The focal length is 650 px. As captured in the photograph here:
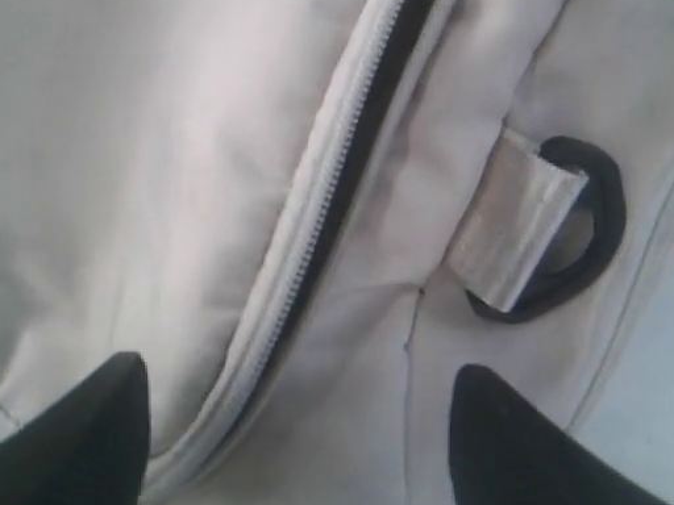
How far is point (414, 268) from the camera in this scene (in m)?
0.163

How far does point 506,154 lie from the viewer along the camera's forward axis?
160 mm

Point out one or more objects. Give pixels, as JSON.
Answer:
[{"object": "black strap ring", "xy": [582, 230]}]

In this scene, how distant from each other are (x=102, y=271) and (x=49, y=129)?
0.046 meters

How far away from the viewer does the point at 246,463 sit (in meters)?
0.164

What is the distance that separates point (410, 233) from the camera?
0.159m

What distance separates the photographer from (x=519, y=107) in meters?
0.160

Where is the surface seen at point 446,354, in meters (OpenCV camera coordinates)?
(0.029, 0.027, 0.174)

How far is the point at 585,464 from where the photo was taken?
8.8 cm

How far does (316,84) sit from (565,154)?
6.2 cm

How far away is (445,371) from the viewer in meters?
0.173

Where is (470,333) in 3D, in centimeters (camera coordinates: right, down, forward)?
(3.5, 2.1, 17.5)

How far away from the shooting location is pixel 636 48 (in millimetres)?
163

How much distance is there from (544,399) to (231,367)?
0.291 feet

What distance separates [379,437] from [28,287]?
0.106 metres
